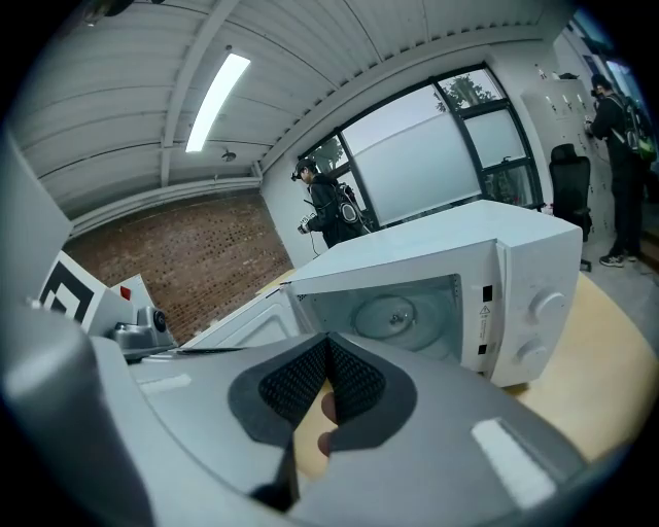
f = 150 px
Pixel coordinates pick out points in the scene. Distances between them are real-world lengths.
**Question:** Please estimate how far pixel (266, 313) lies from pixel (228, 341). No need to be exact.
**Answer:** It's about 8 centimeters.

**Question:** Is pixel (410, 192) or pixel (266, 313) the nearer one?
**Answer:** Pixel (266, 313), it seems.

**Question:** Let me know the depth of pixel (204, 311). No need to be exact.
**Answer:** 193 centimeters from the camera.

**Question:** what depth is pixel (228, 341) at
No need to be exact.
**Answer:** It's roughly 20 centimeters from the lens.

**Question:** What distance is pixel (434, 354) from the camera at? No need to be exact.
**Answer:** Approximately 22 centimeters.

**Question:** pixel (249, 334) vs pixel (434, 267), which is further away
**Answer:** Farther: pixel (249, 334)

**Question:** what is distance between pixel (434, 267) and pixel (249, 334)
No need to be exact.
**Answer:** Close to 28 centimeters.

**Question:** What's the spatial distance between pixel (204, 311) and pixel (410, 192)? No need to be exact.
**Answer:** Roughly 352 centimeters in a straight line.

